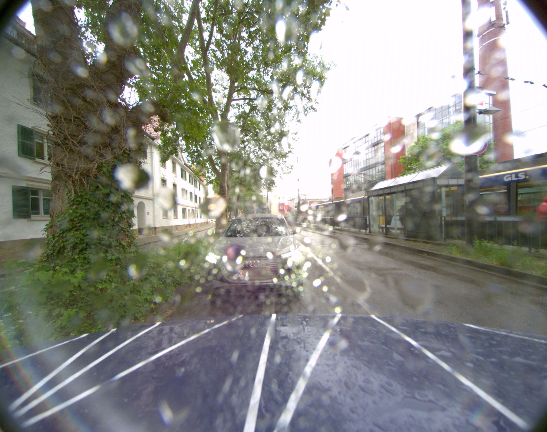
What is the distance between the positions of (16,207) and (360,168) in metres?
44.7

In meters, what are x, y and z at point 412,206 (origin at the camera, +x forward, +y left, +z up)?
(8.64, -6.23, 0.53)

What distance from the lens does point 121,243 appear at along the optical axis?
3.37m

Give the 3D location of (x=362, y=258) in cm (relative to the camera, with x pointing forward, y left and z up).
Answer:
(693, -316, -147)

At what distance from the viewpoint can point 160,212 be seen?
69.1 ft

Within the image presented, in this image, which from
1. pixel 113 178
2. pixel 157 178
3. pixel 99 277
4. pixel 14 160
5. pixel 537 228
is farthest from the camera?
pixel 157 178

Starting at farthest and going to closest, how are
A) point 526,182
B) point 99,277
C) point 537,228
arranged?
point 526,182 > point 537,228 > point 99,277

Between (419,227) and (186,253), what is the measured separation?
9605 mm

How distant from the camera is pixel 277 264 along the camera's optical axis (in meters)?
3.15

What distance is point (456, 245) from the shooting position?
7436mm

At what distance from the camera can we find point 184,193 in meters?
30.1

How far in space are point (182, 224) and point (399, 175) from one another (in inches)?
1427

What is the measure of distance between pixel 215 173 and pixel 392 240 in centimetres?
1105

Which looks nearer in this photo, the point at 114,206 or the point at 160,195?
the point at 114,206

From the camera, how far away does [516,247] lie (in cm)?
550

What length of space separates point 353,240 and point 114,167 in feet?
39.5

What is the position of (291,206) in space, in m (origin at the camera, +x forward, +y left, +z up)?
(74.04, -6.71, 4.58)

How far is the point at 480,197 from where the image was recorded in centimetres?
825

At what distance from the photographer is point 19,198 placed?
8.96 m

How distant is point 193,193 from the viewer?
3492cm

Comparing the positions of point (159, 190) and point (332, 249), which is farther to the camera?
point (159, 190)

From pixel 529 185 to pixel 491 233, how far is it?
10.4 feet

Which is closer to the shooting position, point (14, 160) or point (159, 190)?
point (14, 160)
